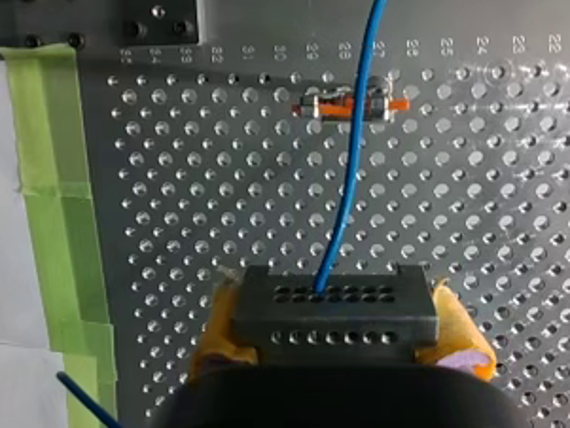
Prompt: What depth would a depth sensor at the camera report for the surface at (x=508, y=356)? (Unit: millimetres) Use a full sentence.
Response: The camera is separated from the surface at (x=508, y=356) by 365 mm.

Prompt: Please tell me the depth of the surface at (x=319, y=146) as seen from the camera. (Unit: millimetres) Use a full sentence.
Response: The surface at (x=319, y=146) lies at roughly 360 mm from the camera.

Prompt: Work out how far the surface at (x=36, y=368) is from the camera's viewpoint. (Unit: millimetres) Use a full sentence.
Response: The surface at (x=36, y=368) appears at a camera distance of 445 mm.

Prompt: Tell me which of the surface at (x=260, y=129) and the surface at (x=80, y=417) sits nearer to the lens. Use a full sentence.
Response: Comparing the surface at (x=260, y=129) and the surface at (x=80, y=417), the smaller distance from the camera belongs to the surface at (x=260, y=129).

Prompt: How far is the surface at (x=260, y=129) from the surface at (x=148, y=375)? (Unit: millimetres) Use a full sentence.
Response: The real-world distance between the surface at (x=260, y=129) and the surface at (x=148, y=375) is approximately 201 mm.

